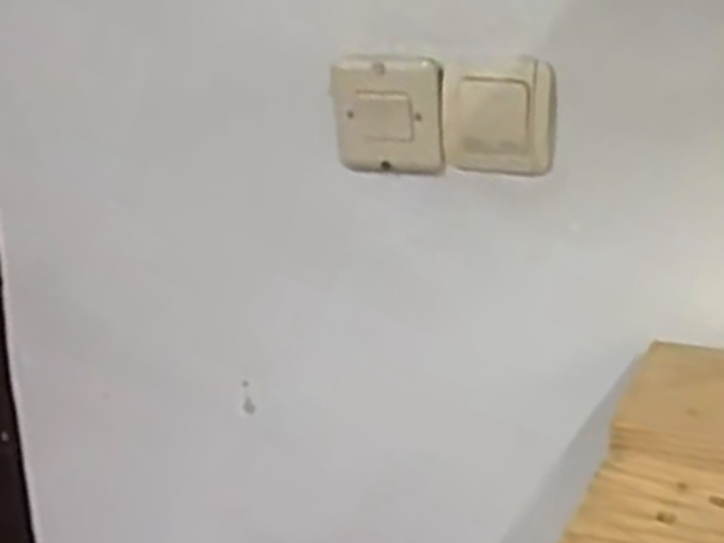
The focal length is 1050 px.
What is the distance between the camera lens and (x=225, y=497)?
1015mm

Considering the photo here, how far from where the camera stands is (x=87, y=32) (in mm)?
1021

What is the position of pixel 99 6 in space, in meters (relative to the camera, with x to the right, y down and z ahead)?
(-0.234, -0.242, 1.023)

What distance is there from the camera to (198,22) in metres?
1.103

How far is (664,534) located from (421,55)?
40.6 centimetres

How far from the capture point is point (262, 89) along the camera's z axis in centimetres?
116.3

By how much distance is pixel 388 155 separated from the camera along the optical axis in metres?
0.766

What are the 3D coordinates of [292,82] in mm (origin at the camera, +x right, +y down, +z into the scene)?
(-70, -205, 1181)

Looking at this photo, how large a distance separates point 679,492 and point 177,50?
75.6 cm

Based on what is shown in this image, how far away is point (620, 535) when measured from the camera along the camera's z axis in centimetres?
46.4

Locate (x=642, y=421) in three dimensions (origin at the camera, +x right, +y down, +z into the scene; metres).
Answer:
(0.163, 0.087, 0.584)

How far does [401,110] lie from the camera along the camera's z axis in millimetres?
751

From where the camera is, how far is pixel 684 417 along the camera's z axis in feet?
1.933

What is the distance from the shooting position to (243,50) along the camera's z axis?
45.39 inches

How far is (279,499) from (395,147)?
0.396m
